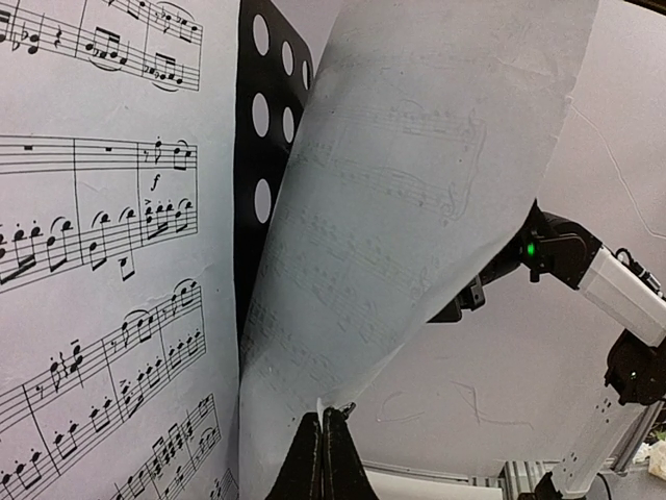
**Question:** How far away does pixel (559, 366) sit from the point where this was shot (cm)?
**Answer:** Close to 53.7 cm.

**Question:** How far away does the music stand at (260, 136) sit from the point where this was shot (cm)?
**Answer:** Close to 15.1 cm.

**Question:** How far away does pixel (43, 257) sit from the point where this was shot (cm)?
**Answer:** Close to 5.9 cm.

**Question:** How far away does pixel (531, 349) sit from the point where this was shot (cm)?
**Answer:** Close to 54.9 cm.

